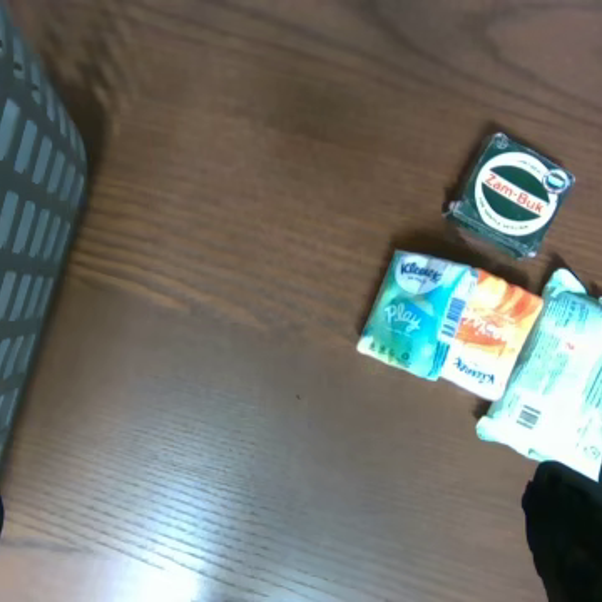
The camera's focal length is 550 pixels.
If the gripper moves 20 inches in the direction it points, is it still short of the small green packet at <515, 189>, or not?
No

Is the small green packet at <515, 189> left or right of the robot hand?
right

